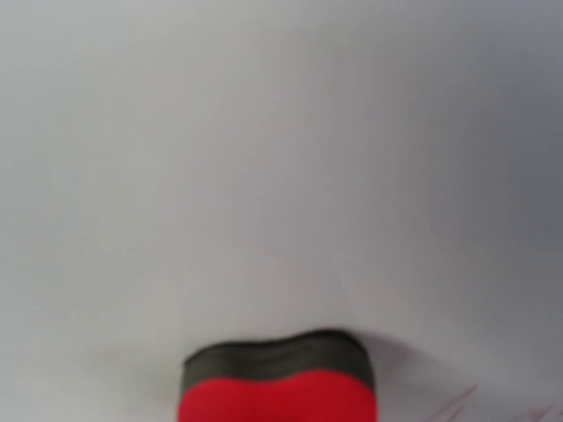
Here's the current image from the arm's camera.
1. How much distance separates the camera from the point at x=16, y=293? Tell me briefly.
7.9 centimeters from the camera.
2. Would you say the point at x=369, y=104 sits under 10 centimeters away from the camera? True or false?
true
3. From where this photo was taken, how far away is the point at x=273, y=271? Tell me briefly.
Around 7.8 centimeters.
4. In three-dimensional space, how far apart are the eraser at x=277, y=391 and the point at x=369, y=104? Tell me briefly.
Somewhere around 5.0 centimeters.
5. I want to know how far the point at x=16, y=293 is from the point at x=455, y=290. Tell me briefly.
I'd say 8.5 centimeters.
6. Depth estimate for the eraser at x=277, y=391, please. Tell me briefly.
Close to 7.5 centimeters.
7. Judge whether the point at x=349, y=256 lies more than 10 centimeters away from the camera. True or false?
false
